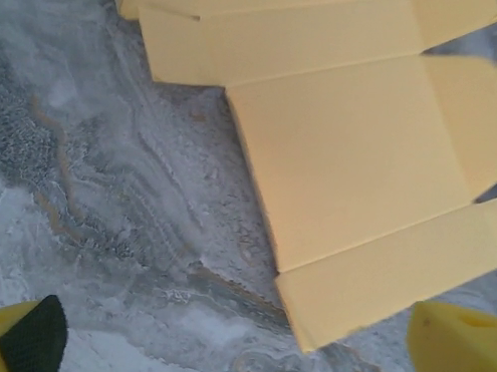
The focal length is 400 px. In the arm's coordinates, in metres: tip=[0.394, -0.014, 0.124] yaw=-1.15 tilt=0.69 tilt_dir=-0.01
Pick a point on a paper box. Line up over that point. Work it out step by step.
Paper box: pixel (375, 139)
Going straight down, the gripper lands at: (162, 281)
Error right in the picture ≈ 0.125 m
Error up in the picture ≈ 0.080 m
Picture right, in the arm's axes = (cos(yaw), sin(yaw)) = (cos(-1.15), sin(-1.15)) = (0.408, -0.913)
Picture up, in the arm's axes = (-sin(yaw), cos(yaw)) = (0.913, 0.408)
Move = error right × picture right + error up × picture up = 0.125 × (0.408, -0.913) + 0.080 × (0.913, 0.408) = (0.124, -0.081) m
New position = tip + move = (0.394, -0.014) + (0.124, -0.081) = (0.518, -0.095) m
Length of the move = √(0.124² + (-0.081)²) = 0.148 m
Lined up before moving (within 0.02 m)? 0.148 ≥ 0.02, so no
